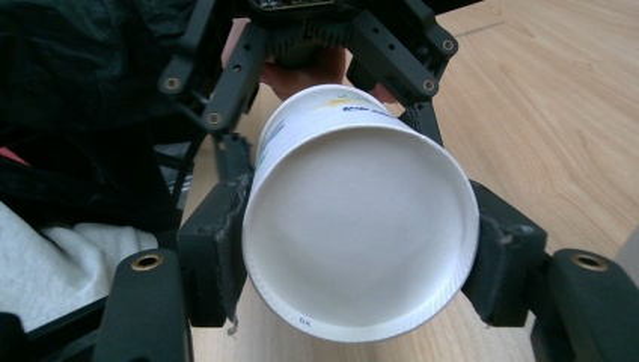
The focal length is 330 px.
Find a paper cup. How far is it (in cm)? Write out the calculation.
Pixel: (362, 214)
Edge pixels: (250, 196), (476, 240)
Size in the image = √((476 - 250)² + (240 - 196)²) = 230 px
Real size ≈ 5.3 cm
Distance = focal length × real size / size in the image = 330 × 5.3 / 230 = 7.6 cm
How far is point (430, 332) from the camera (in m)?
0.191
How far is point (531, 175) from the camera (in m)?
0.244
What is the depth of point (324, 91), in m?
0.121
